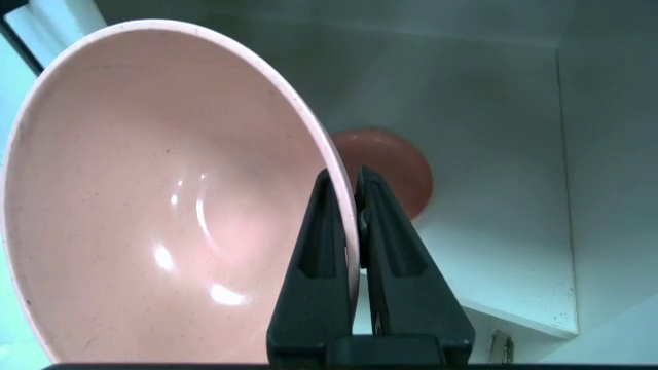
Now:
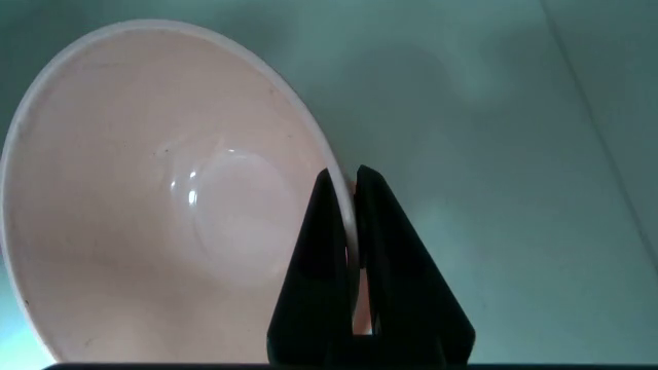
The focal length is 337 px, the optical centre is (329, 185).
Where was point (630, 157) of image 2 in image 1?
[564, 165]
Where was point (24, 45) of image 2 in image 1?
hidden
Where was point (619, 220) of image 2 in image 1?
[548, 192]
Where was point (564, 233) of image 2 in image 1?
[520, 194]
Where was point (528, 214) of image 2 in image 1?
[505, 184]
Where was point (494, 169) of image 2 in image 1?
[493, 162]
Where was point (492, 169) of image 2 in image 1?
[492, 162]
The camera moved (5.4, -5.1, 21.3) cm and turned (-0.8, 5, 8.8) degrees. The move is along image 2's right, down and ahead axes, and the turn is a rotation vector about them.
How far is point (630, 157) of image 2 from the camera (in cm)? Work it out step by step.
In image 1: (564, 165)
Lens distortion: small
Corrected for the turn = (564, 165) rotated by (0.8, -5, -8.8) degrees = (517, 130)
Disparity in x = 517 − 630 = -113 px
Pixels from centre = 517 − 329 = 188 px
Depth = (focal length × move right − pixels from centre × move ahead) / disparity = (337 × 5.4 − 188 × 21.3) / (-113) = (1819.8 − 4004.4) / (-113) = -2184.6 / (-113) = 19.3 cm
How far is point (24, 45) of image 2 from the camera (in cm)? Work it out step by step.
In image 1: hidden, so can't triangulate
Depth by eye ≈ 36.7 cm
